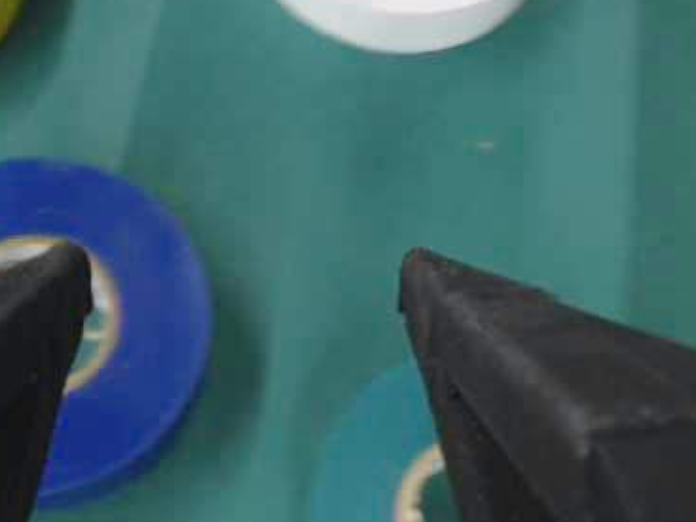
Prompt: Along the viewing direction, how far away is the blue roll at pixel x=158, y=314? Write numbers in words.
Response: twenty-six centimetres

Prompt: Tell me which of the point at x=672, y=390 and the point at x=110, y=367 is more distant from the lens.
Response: the point at x=110, y=367

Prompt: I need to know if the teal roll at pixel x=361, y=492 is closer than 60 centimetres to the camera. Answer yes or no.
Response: yes

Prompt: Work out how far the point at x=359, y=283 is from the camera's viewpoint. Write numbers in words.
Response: twenty-eight centimetres

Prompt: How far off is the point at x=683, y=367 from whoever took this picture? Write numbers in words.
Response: eleven centimetres

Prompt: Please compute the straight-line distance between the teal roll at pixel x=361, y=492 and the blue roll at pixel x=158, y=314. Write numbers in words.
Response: six centimetres

